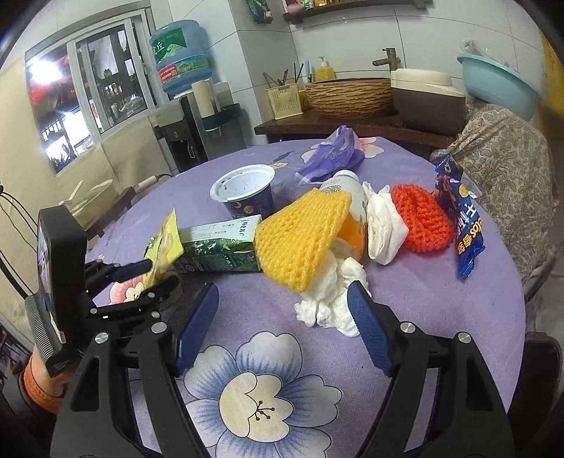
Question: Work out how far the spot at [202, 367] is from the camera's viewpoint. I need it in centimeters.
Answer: 16.0 centimeters

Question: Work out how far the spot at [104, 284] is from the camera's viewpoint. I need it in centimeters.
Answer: 17.0 centimeters

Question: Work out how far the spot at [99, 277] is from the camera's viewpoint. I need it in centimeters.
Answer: 16.4 centimeters

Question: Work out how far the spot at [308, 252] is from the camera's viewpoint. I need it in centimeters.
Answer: 14.7 centimeters

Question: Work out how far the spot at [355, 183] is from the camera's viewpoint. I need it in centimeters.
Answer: 23.1 centimeters

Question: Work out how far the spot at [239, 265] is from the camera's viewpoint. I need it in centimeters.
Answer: 22.7 centimeters

